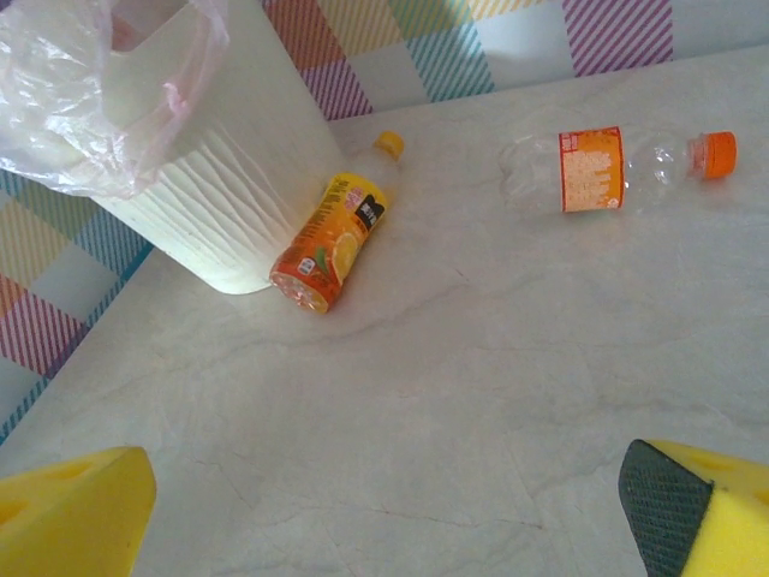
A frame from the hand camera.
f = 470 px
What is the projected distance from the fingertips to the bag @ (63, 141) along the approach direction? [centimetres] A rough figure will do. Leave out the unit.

27

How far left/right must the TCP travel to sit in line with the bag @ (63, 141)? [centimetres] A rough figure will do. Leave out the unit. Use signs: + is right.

-23

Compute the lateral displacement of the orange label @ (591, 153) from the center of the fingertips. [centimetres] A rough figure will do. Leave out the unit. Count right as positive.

15

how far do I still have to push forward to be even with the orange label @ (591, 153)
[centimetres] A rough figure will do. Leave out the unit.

27

